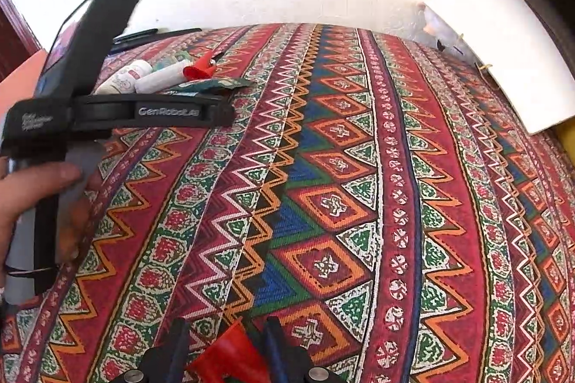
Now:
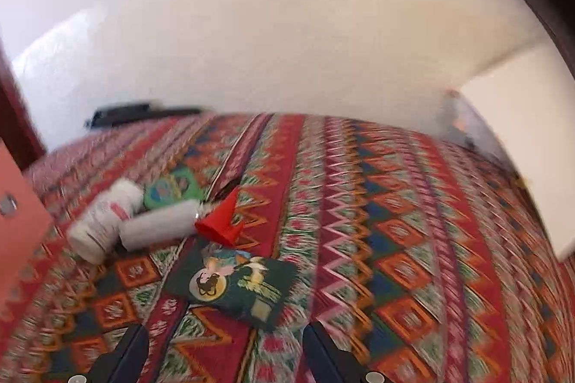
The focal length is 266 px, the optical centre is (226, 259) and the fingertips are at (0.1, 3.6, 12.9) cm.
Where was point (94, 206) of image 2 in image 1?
[116, 73]
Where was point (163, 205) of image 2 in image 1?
[165, 68]
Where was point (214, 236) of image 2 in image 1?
[196, 74]
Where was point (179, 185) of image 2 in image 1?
[178, 59]
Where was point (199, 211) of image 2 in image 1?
[187, 64]
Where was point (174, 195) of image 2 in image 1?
[173, 62]
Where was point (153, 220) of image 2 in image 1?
[157, 74]
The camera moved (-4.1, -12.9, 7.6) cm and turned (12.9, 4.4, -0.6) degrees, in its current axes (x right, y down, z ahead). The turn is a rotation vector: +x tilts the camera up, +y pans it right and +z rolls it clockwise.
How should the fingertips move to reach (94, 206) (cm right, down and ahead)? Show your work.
In image 1: (116, 73)
Lens distortion: too large to triangulate
Depth ≈ 21.6 cm
Right of the camera ≈ -12.0 cm
Down from the camera ≈ -4.8 cm
From the fingertips = (right, down, depth) − fingertips = (-12.0, -4.8, 21.6) − (0.1, 3.6, 12.9) = (-12.1, -8.4, 8.7) cm
Is that point where the fingertips would close? no
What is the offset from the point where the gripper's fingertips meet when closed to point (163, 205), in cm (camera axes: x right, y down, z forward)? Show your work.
In image 1: (165, 68)
Lens distortion: too large to triangulate
Depth ≈ 23.0 cm
Right of the camera ≈ -5.7 cm
Down from the camera ≈ -4.9 cm
From the fingertips = (right, down, depth) − fingertips = (-5.7, -4.9, 23.0) − (0.1, 3.6, 12.9) = (-5.8, -8.5, 10.1) cm
Is that point where the fingertips would close? no
